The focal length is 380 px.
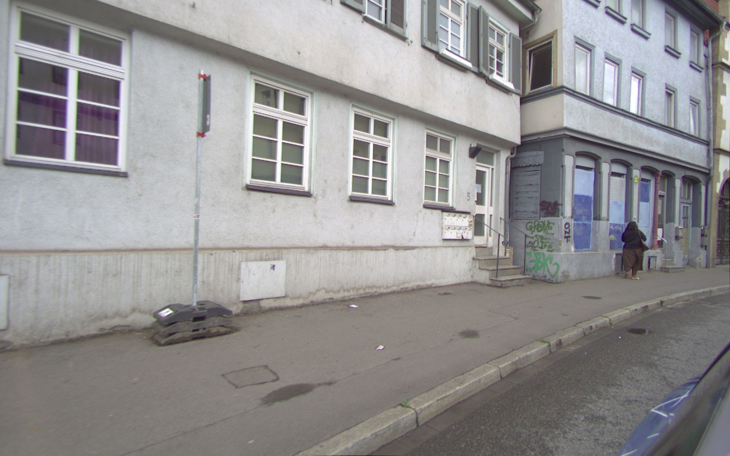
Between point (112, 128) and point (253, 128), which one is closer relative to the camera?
point (112, 128)

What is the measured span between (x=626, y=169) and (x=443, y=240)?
746 cm

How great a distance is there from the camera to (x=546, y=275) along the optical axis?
10868mm

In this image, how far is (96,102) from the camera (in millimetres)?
4388

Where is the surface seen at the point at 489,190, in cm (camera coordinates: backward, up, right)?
(-1012, 84, 345)

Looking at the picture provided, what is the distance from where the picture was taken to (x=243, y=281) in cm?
532

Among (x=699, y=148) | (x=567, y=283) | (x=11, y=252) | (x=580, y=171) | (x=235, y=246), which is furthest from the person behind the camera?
(x=699, y=148)

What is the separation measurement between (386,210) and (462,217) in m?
2.47

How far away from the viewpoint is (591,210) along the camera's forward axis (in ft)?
35.7

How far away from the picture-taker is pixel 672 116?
45.0 feet

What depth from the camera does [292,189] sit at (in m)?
6.05

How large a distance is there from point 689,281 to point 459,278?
287 inches

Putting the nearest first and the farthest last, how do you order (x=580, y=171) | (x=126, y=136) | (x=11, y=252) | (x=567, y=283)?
1. (x=11, y=252)
2. (x=126, y=136)
3. (x=567, y=283)
4. (x=580, y=171)

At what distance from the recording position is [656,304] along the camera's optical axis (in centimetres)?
775

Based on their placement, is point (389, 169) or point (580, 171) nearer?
point (389, 169)

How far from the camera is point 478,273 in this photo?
9.23 m

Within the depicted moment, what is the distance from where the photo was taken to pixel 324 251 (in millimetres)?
6268

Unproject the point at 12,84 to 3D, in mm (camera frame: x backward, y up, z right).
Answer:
(-3900, 1383, -3591)

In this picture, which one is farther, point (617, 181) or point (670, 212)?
point (670, 212)

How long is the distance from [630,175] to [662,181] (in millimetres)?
2023

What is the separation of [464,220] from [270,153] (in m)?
5.02

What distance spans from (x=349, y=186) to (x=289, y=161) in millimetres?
1195

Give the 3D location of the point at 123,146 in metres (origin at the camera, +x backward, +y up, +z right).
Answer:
(-4.55, 0.90, -2.85)
